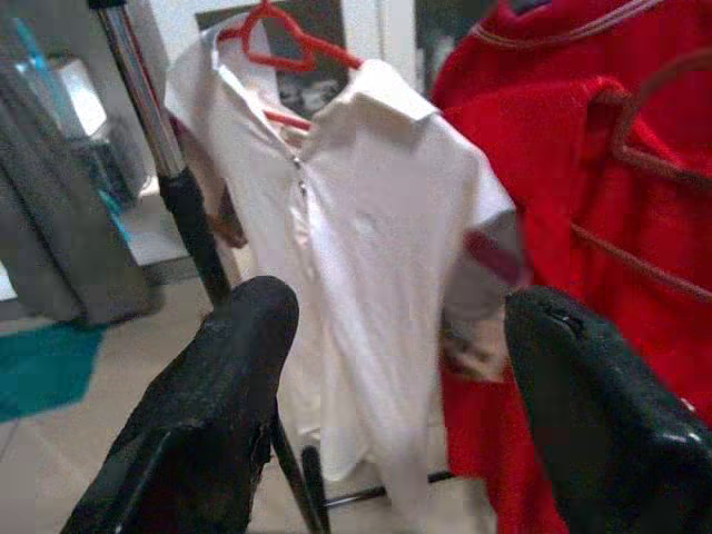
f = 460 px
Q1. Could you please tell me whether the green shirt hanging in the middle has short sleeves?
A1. It does, but the shirt is white, not green.

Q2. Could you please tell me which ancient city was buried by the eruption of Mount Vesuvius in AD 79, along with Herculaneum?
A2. Pompeii

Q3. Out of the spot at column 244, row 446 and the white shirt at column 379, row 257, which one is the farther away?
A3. The white shirt at column 379, row 257.

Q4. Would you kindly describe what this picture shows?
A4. A white short-sleeved shirt hangs on a red hanger beside some red garments, with two dark gripper fingers in the foreground.

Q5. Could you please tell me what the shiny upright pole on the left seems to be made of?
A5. Metal, it seems

